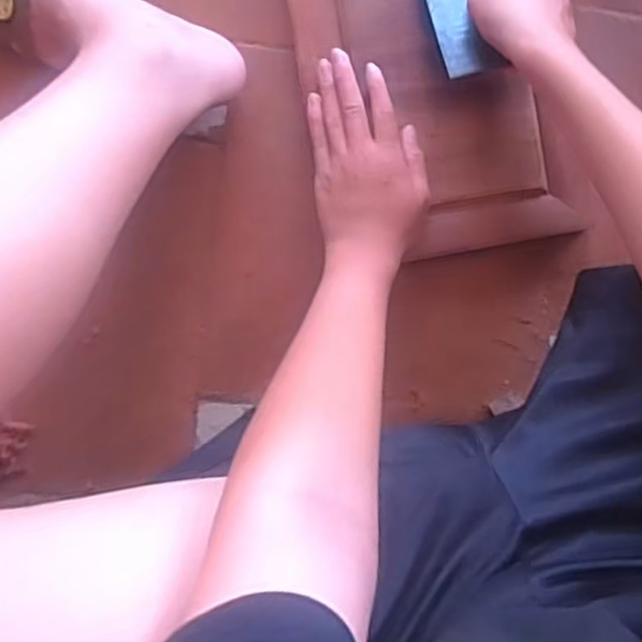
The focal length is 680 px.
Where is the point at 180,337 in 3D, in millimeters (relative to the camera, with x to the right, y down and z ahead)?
(-110, 5, 621)

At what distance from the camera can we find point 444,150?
0.54 meters

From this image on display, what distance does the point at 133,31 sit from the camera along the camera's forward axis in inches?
18.59

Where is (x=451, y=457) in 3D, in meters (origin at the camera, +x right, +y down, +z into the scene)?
(0.084, 0.079, 0.432)

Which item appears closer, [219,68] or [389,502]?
[389,502]

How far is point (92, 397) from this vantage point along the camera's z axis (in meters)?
0.63

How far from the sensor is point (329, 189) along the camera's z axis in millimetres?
537

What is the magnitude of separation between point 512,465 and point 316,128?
11.58 inches

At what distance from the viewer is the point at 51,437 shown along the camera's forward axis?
636 mm

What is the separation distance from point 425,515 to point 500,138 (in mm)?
307

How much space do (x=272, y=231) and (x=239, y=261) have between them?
37 mm

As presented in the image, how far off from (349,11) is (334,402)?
33.2cm

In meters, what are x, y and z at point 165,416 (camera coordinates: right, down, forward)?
(-0.121, 0.070, 0.635)

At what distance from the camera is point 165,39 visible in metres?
0.48

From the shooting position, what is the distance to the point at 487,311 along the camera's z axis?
2.006 ft

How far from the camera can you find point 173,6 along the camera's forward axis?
0.56 meters

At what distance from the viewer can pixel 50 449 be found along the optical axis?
0.64 m

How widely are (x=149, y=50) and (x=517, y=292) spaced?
363mm

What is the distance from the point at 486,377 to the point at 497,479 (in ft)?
0.71
